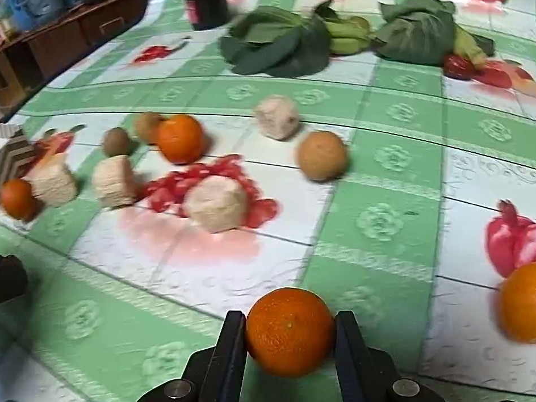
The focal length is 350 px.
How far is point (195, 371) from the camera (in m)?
0.090
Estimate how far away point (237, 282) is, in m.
0.157
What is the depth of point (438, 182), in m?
0.179
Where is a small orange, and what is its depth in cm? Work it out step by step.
Position in the image: (181, 136)
Endpoints: (159, 150), (203, 129)
Span in the image = √((203 - 159)² + (150 - 129)²) = 49 px
Actual span ≈ 3.0 cm
Depth = focal length × actual span / span in the image = 350 × 3.0 / 49 = 21.4 cm
